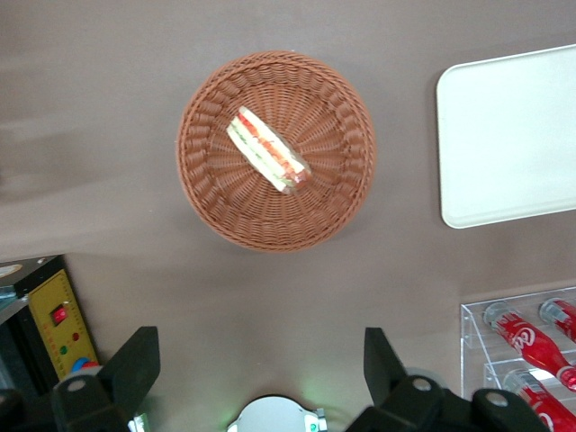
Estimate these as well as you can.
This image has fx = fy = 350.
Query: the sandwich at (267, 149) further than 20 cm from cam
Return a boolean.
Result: true
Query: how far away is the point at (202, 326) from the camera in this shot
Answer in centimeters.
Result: about 65.2 cm
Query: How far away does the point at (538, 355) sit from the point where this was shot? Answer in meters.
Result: about 0.558 m
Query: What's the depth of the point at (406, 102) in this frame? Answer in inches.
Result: about 21.6 in
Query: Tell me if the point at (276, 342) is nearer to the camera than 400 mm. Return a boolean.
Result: false
